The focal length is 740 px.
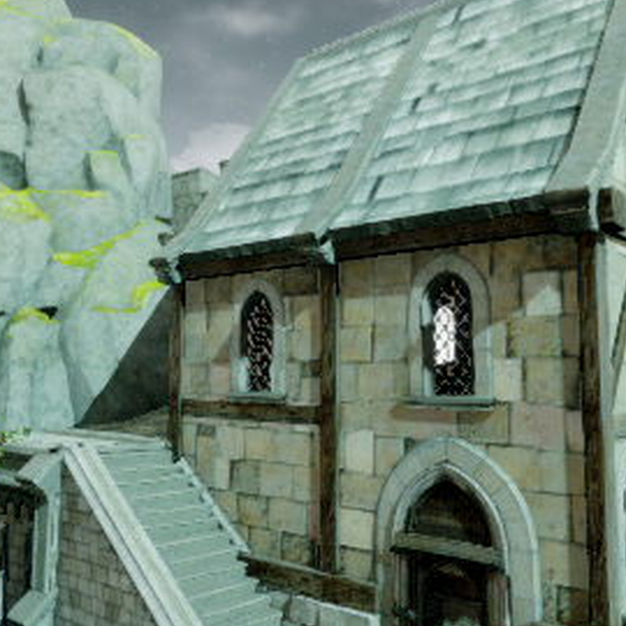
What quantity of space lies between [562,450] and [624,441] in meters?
1.15

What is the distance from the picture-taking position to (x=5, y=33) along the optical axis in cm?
2432

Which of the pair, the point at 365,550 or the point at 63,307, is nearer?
the point at 365,550

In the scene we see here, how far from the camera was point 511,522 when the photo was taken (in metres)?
10.7

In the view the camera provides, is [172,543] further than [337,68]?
No

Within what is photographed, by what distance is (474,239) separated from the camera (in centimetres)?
1122

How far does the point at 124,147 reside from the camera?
23.2 m

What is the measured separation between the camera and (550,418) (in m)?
10.6

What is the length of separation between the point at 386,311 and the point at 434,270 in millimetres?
1086

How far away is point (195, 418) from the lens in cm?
1488

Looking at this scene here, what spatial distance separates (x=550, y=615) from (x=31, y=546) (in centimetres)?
939

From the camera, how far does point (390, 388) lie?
12.1 m

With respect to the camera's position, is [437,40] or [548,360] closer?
[548,360]

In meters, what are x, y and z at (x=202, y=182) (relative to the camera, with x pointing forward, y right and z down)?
(22.62, -3.48, -4.08)

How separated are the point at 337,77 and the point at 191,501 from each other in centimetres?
1005

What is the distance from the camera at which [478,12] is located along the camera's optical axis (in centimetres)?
1564

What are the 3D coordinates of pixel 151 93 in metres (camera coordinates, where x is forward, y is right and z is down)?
(26.42, -5.95, -8.03)

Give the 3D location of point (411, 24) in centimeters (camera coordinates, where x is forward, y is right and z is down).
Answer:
(1708, 215, -658)

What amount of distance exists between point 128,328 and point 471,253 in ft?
36.6

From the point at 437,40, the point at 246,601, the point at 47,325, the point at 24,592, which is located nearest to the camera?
the point at 246,601

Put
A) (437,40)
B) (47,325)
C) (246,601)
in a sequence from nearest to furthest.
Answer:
(246,601) < (437,40) < (47,325)

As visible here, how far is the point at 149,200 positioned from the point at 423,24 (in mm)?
10674

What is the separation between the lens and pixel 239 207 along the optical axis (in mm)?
15501
